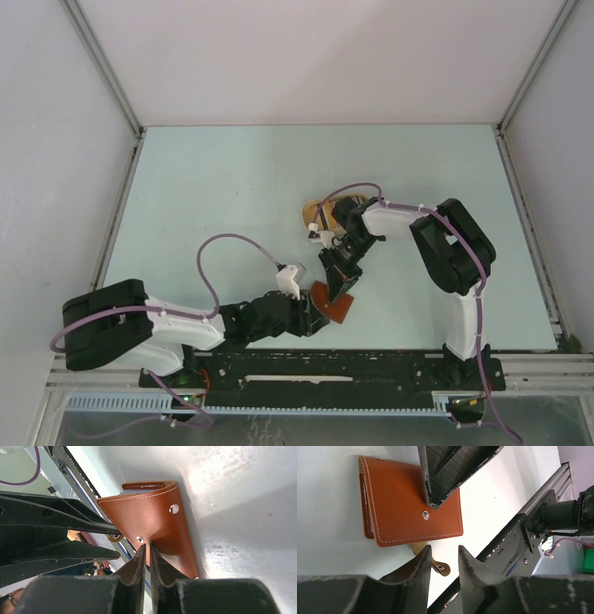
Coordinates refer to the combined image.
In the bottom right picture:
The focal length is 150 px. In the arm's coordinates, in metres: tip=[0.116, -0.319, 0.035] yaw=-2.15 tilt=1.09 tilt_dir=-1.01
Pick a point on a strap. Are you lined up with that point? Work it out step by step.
Strap: at (440, 567)
Going straight down, the gripper lands at: (429, 547)
Error right in the picture ≈ -0.004 m
Error up in the picture ≈ -0.018 m
Picture right, in the arm's axes = (cos(yaw), sin(yaw)) = (cos(-2.15), sin(-2.15)) = (-0.547, -0.837)
Picture up, in the arm's axes = (-sin(yaw), cos(yaw)) = (0.837, -0.547)
Move = error right × picture right + error up × picture up = -0.004 × (-0.547, -0.837) + (-0.018) × (0.837, -0.547) = (-0.013, 0.013) m
New position = tip + move = (0.116, -0.319) + (-0.013, 0.013) = (0.103, -0.306) m
Length of the move = √((-0.013)² + 0.013²) = 0.018 m
Lined up (within 0.02 m)? 0.018 < 0.02, so yes
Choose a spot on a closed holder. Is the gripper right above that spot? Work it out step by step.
Closed holder: at (402, 498)
Going straight down, the gripper lands at: (429, 547)
Error right in the picture ≈ -0.040 m
Error up in the picture ≈ 0.045 m
Picture right, in the arm's axes = (cos(yaw), sin(yaw)) = (cos(-2.15), sin(-2.15)) = (-0.547, -0.837)
Picture up, in the arm's axes = (-sin(yaw), cos(yaw)) = (0.837, -0.547)
Move = error right × picture right + error up × picture up = -0.040 × (-0.547, -0.837) + 0.045 × (0.837, -0.547) = (0.060, 0.009) m
New position = tip + move = (0.116, -0.319) + (0.060, 0.009) = (0.176, -0.310) m
Length of the move = √(0.060² + 0.009²) = 0.061 m
Lined up (within 0.02 m)? 0.061 ≥ 0.02, so no
